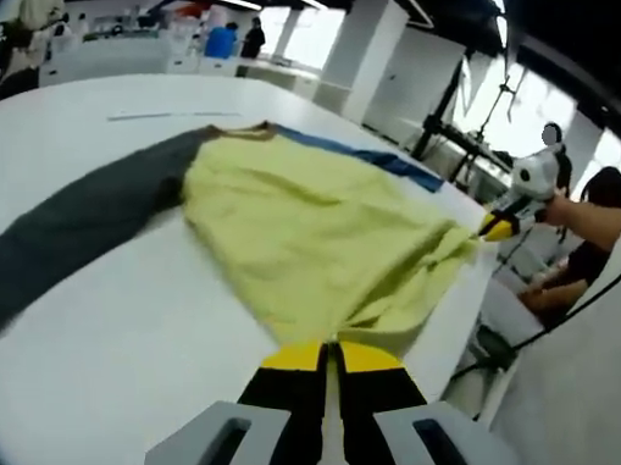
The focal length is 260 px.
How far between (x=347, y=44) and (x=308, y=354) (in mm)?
4590

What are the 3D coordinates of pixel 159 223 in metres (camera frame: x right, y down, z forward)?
(-0.134, -0.008, 0.202)

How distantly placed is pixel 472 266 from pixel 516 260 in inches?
49.24

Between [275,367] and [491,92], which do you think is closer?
[275,367]

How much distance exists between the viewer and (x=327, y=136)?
569 mm

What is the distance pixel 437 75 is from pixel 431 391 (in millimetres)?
4870

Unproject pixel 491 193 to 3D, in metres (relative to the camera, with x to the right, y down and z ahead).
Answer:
(1.375, -0.308, 1.621)

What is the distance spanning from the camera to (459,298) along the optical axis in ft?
0.812

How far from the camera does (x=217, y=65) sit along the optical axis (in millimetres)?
1949

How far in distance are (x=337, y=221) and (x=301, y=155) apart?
0.180m

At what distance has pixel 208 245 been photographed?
0.201 m

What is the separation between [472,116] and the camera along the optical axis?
3.344 metres

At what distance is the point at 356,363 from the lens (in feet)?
0.294

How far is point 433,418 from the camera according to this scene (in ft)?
0.170

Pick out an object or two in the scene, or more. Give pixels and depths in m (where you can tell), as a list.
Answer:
- yellow-bodied shirt [320,227]: 0.250 m
- single big white table [112,349]

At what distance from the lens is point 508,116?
1189mm

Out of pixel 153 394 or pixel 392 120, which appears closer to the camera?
pixel 153 394

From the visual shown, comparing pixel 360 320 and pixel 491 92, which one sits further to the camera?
pixel 491 92
